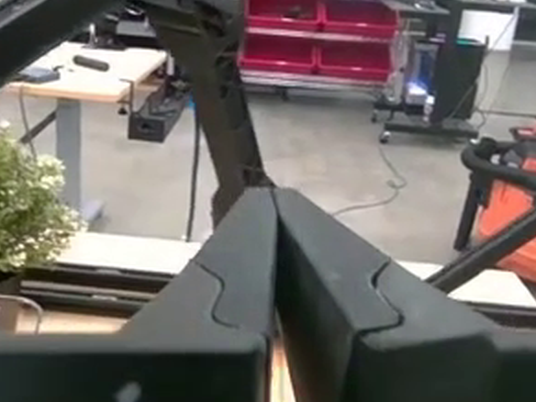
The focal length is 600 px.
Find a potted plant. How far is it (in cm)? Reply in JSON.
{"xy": [13, 226], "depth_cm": 57.1}
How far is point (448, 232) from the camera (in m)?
2.81
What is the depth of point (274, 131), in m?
4.01
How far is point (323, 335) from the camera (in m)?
0.07
